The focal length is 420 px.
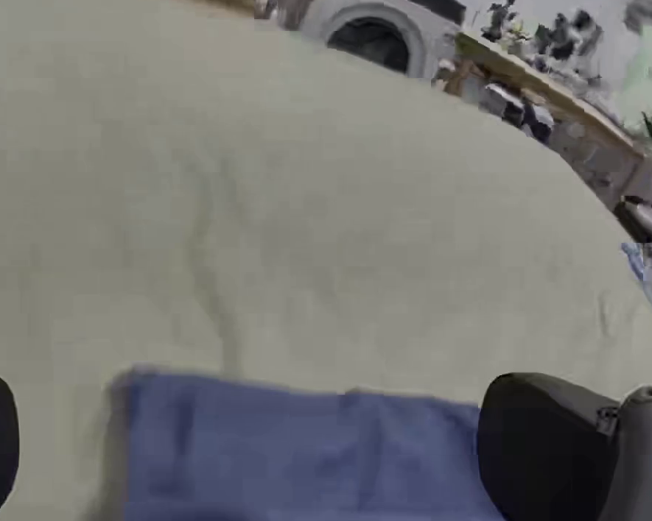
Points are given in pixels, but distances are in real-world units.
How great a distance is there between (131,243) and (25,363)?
0.11 metres

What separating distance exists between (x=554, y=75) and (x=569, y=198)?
12.864 ft

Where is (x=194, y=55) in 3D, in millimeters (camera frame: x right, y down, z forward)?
(-183, -292, 527)

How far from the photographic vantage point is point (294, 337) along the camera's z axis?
0.28m

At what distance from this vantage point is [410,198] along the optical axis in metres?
0.51

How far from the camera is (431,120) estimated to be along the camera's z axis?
2.741ft

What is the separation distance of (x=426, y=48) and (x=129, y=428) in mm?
1658

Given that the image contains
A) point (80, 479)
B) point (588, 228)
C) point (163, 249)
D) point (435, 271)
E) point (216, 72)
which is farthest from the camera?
point (588, 228)

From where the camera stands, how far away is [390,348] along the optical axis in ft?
1.03

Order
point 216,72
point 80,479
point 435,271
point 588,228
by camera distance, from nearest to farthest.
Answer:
point 80,479
point 435,271
point 216,72
point 588,228

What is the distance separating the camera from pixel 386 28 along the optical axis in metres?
1.43

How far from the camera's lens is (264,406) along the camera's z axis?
0.746ft

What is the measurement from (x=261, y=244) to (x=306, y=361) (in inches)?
3.98

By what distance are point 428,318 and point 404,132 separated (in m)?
0.42

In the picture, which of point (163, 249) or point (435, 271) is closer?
point (163, 249)

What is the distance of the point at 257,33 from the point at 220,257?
0.66 meters

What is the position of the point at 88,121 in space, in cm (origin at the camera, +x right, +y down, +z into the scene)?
(-20.8, -11.8, 31.2)

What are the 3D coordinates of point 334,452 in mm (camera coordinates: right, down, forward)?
(8, 111, 231)

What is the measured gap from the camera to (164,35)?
534mm

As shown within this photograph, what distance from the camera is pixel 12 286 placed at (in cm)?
19.1

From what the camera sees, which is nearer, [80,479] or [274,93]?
[80,479]

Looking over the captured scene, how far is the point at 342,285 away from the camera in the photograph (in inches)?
13.21

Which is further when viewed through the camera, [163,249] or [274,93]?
[274,93]
